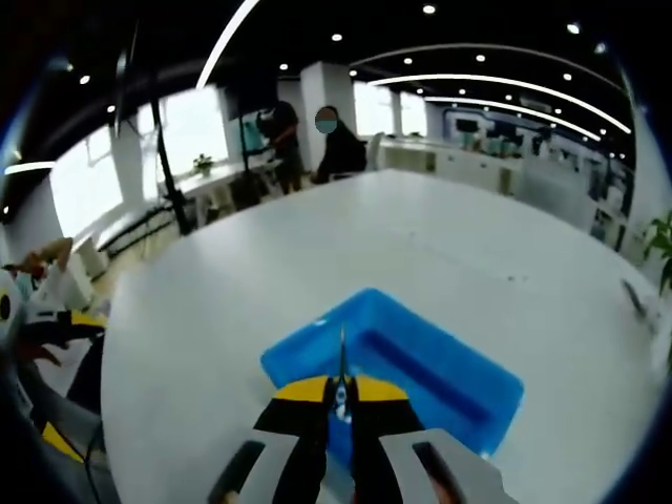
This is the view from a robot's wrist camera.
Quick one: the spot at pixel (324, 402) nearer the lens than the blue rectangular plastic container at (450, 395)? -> Yes
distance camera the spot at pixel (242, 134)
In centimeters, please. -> 129.9cm
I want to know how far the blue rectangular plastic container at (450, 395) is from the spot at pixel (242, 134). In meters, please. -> 1.768m
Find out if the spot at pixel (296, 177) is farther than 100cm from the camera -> Yes
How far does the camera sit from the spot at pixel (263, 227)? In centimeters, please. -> 50.0cm
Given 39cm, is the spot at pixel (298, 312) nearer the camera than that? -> Yes
